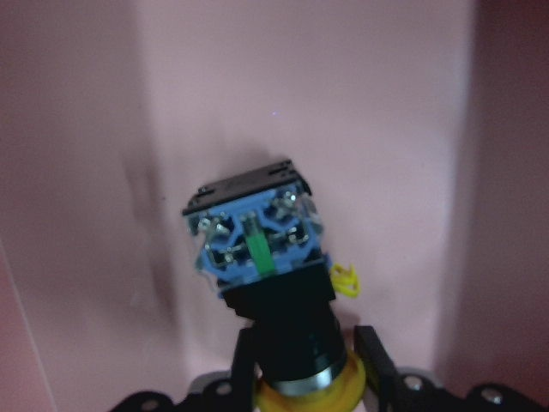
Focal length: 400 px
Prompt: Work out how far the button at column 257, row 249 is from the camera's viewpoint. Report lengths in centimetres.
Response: 11

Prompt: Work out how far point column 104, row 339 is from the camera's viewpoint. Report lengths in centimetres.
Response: 15

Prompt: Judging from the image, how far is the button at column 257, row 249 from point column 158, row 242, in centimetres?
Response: 4

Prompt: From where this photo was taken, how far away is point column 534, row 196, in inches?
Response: 5

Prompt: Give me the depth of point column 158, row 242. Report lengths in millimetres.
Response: 137

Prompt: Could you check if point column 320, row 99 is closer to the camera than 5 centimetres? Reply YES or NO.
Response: NO

